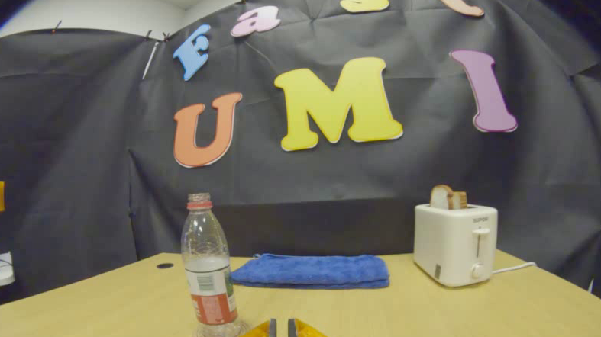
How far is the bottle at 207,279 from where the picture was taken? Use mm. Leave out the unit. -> 250
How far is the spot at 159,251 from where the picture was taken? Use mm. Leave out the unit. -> 832
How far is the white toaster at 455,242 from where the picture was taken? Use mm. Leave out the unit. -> 371
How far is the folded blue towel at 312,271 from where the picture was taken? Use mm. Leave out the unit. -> 489
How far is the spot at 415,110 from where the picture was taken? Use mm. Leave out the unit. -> 630
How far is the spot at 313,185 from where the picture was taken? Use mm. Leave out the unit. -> 703
